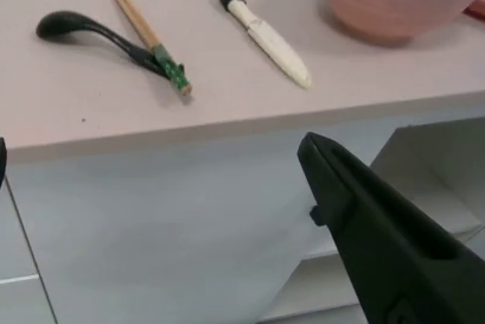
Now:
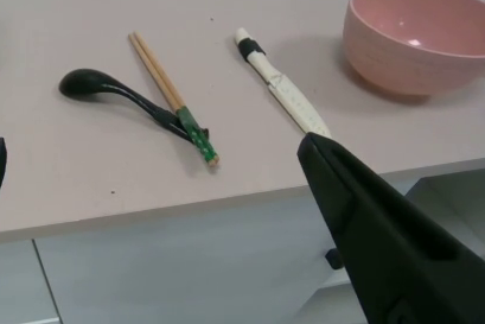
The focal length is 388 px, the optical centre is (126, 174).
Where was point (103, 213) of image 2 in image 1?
[73, 137]
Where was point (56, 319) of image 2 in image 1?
[35, 276]
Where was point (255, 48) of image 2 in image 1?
out of view
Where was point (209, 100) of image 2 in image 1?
[187, 43]
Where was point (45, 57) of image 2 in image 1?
[25, 7]
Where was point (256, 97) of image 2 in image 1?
[235, 41]
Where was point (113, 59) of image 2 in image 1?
[93, 9]
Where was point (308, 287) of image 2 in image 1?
[295, 251]
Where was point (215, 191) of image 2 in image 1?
[188, 119]
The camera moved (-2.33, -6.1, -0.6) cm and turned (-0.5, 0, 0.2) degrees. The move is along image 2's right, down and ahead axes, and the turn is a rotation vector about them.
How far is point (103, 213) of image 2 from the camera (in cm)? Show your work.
Match in image 1: (73, 137)
Lens distortion: small
Corrected for the turn = (73, 137) rotated by (0.5, 0, -0.2) degrees = (73, 134)
Parallax in y = 134 - 213 = -79 px
Pixels from centre = 134 - 174 = -40 px
Depth = (focal length * move down - pixels from centre * move ahead) / parallax = (388 * (-6.1) - (-40) * (-0.6)) / (-79) = (-2366.8 - 24) / (-79) = -2390.8 / (-79) = 30.3 cm
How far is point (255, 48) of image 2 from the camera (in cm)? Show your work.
Match in image 1: out of view, so can't triangulate
Depth ~ 43.7 cm
